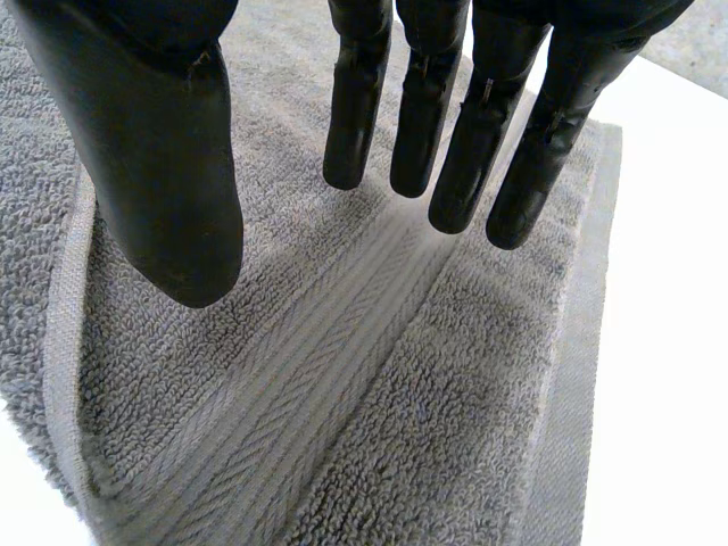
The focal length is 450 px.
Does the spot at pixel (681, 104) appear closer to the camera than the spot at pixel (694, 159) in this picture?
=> no
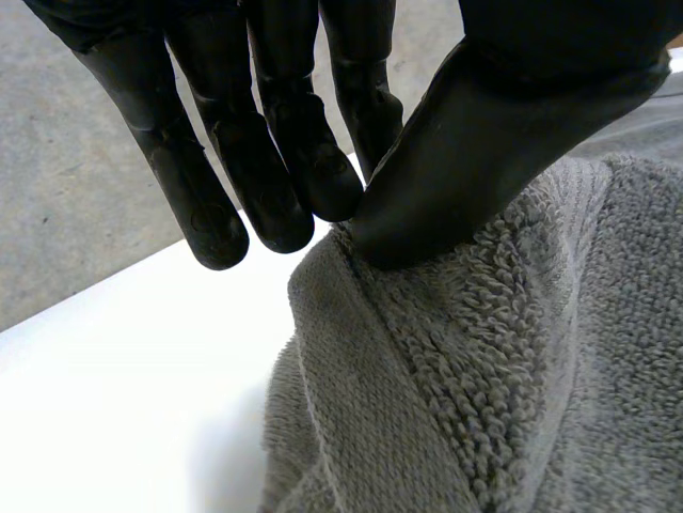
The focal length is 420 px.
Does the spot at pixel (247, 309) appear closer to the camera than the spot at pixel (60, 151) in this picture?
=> yes
